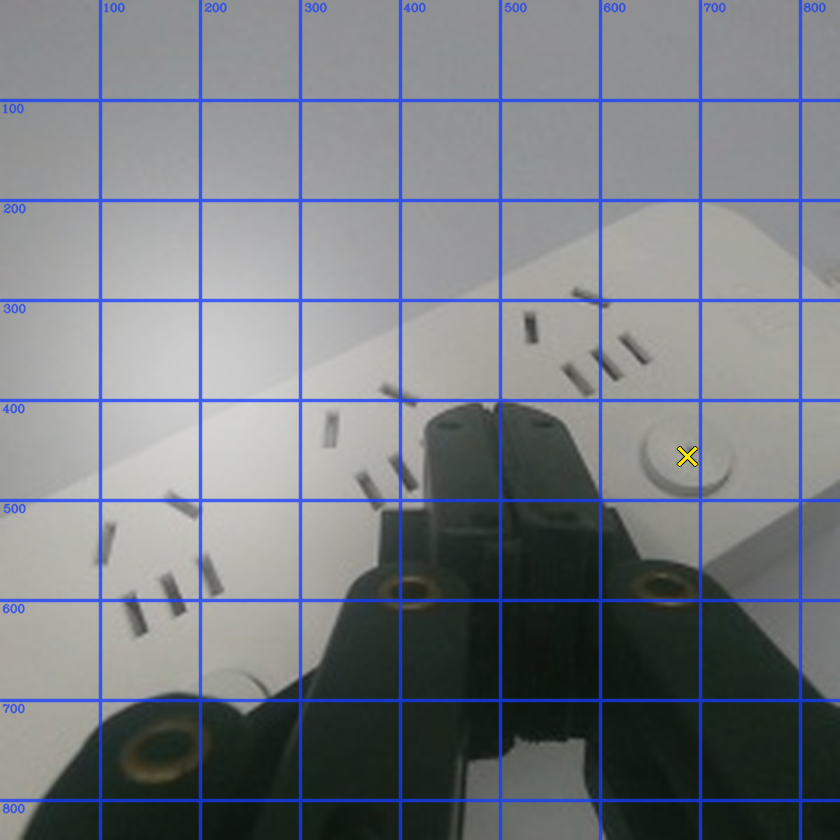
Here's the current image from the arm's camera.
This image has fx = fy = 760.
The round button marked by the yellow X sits 12cm from the camera.
